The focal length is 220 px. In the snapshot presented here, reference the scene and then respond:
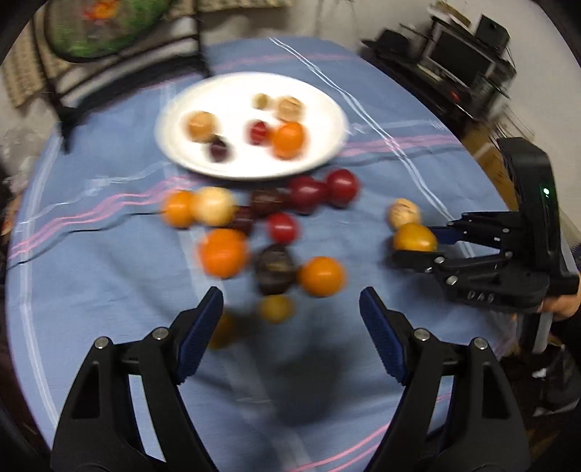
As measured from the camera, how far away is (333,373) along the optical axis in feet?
0.54

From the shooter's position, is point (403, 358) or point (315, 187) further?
point (315, 187)

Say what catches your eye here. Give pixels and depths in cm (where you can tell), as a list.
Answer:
- white plate (326, 108): 30.6 cm
- black stand (108, 32)

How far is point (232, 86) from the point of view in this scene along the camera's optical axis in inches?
12.38

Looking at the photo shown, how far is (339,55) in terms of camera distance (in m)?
0.46

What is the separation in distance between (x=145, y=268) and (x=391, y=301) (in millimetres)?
249

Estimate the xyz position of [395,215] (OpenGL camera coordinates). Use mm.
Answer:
(115, 17, -226)

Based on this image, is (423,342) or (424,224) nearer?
(423,342)

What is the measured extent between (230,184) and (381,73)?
52.5 centimetres

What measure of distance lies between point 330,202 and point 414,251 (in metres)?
0.11

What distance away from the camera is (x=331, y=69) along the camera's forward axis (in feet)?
1.31

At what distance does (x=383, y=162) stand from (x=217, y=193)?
0.748ft

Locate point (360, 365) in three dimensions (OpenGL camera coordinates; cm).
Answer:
(6.3, -12.2, -16.8)

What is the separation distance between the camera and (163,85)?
350 mm

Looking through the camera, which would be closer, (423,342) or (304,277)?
(423,342)

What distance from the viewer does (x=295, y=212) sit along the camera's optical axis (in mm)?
238

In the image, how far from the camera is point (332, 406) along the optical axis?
0.15m

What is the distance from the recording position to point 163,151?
10.13 inches
